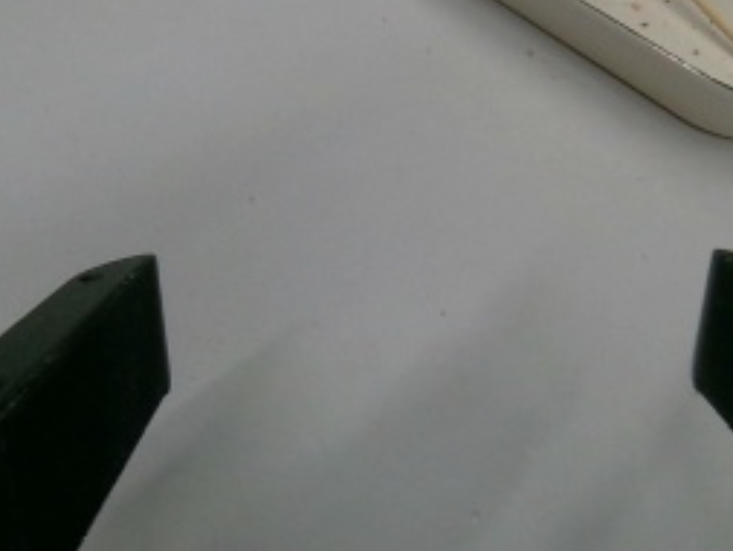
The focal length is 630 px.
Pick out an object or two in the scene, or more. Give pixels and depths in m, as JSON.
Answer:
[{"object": "tray", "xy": [650, 56], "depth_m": 0.160}, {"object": "skewer", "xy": [699, 1], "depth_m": 0.196}]

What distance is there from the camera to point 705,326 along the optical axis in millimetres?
92

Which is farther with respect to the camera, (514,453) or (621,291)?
(621,291)

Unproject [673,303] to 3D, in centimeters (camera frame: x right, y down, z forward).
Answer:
(6.8, 0.6, 14.0)

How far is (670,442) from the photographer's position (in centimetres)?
12.3

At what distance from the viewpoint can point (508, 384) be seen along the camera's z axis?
4.99 inches

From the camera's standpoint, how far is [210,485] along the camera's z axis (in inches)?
4.43

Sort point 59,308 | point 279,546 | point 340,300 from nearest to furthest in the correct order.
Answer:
1. point 59,308
2. point 279,546
3. point 340,300

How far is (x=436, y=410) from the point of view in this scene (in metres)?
0.123

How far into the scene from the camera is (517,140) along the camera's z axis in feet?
0.533

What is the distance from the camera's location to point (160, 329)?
0.091m

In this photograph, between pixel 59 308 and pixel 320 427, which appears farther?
pixel 320 427

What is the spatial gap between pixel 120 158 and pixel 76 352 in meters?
0.092

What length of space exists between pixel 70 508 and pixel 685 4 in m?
0.216

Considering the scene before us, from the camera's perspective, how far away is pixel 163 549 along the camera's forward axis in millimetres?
106

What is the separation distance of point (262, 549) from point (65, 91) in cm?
12.3

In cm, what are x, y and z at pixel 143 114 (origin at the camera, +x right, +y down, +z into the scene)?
(-5.7, -4.1, 15.7)

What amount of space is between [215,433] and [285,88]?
0.093m
